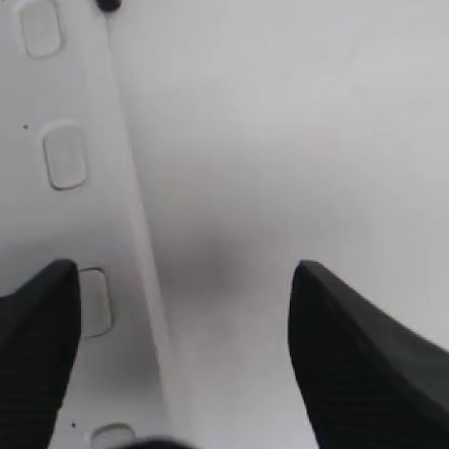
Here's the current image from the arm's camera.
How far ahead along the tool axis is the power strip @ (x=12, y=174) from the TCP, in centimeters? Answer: roughly 4 centimeters
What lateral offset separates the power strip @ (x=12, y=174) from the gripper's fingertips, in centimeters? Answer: 5 centimeters left
